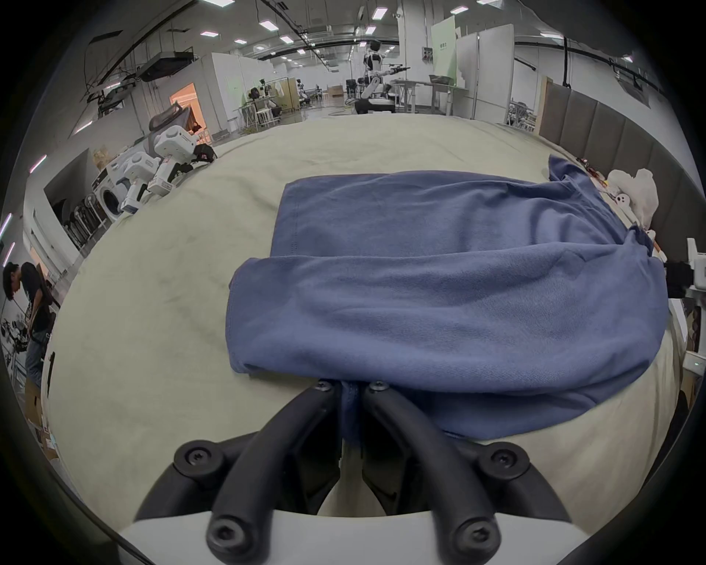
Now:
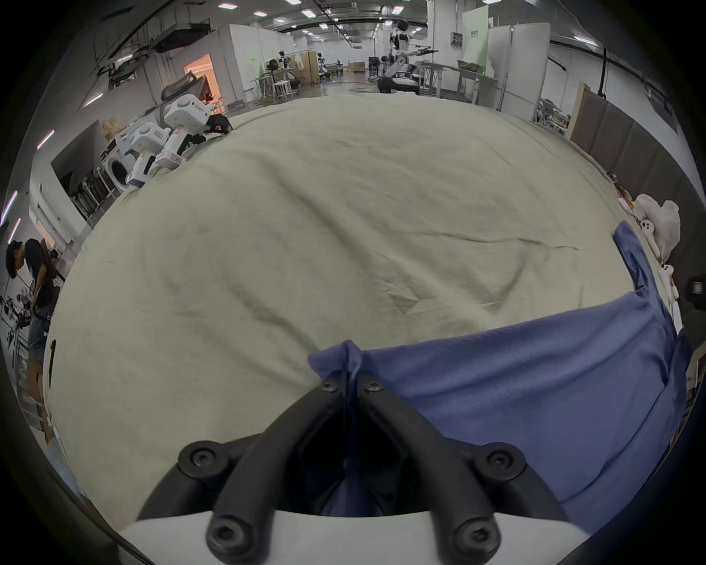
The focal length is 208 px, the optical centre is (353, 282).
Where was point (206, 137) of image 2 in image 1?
[193, 166]
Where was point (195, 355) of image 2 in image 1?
[179, 330]
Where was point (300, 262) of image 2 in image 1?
[265, 253]
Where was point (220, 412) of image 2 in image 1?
[194, 372]
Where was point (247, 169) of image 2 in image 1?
[229, 189]
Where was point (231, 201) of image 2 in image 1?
[215, 216]
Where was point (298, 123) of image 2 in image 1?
[275, 148]
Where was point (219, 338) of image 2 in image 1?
[199, 315]
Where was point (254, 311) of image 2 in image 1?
[227, 291]
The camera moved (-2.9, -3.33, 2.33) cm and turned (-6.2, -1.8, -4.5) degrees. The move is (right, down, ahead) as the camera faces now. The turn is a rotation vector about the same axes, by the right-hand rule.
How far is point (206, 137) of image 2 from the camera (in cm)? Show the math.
Match in image 1: (193, 166)
Lens distortion: too large to triangulate
Estimated depth: about 41.9 cm
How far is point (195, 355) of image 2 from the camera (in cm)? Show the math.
Match in image 1: (179, 330)
Lens distortion: too large to triangulate
Estimated depth: about 10.3 cm
